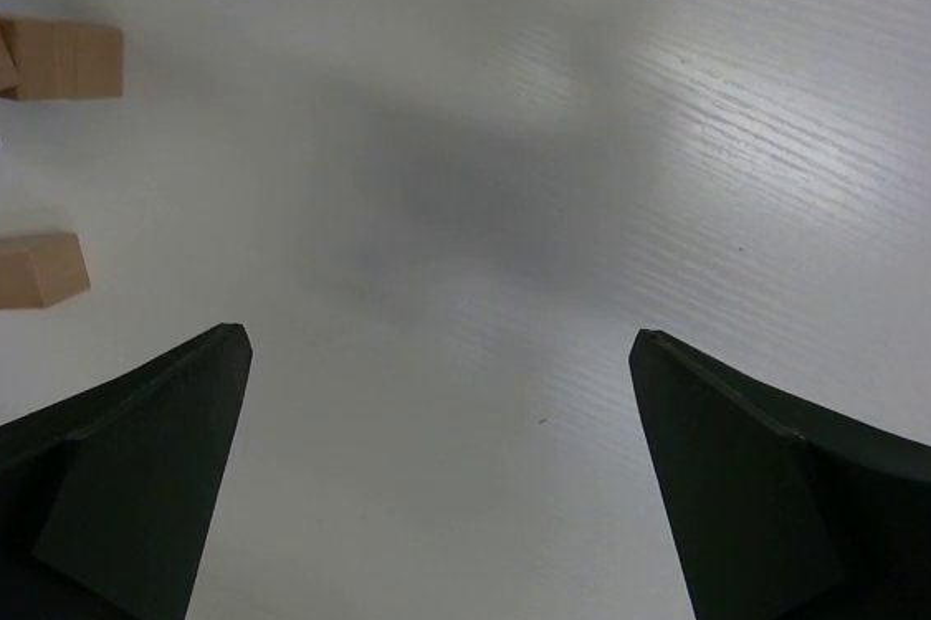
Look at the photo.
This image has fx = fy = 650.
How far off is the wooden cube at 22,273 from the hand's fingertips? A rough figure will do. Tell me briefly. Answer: It's 25cm.
